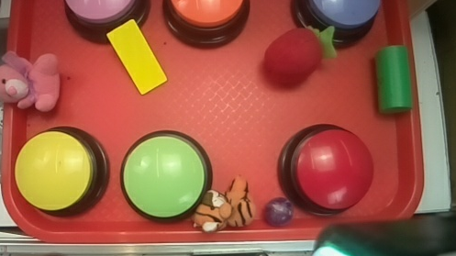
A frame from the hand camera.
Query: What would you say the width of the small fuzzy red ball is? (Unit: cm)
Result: 5.7cm
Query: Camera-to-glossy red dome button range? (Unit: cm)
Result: 26.7cm
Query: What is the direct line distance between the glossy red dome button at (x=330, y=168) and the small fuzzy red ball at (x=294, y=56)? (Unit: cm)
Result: 10.6cm
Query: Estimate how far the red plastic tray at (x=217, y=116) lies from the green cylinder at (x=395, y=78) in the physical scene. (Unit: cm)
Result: 17.6cm
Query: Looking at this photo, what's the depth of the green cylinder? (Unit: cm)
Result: 28.2cm
